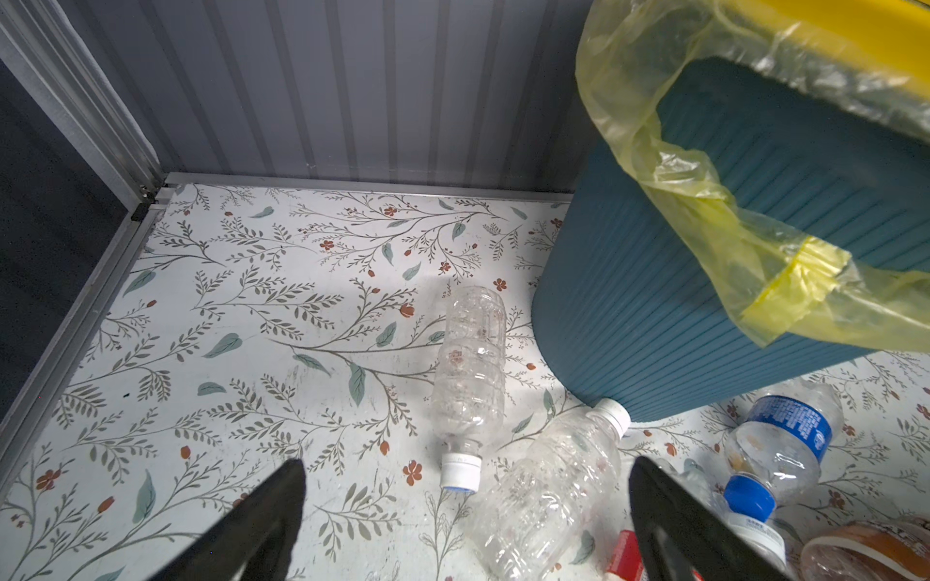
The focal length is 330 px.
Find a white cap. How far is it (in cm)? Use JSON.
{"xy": [460, 477], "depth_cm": 24.2}
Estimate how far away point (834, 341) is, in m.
0.137
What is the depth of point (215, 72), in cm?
36.0
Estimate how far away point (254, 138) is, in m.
0.421
